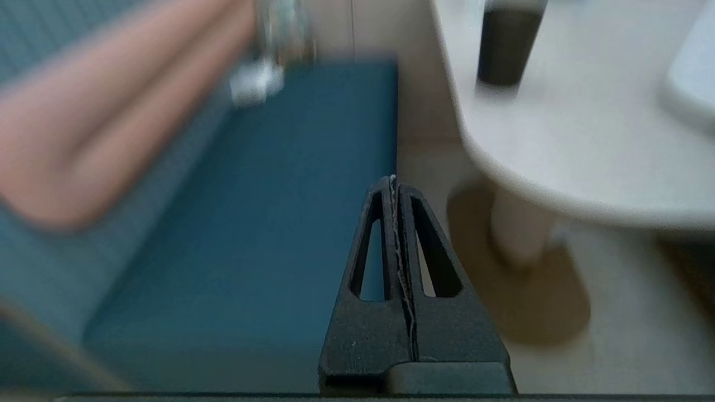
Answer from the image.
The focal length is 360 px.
Checking: how far is point (307, 65) from my camera right now, in millimeters? Number only. 1325
Checking: how far is point (249, 128) from my camera right now, in millimeters? Number only. 1021
Checking: how far is point (441, 161) from my camera right now, in millimeters? Number only. 1582
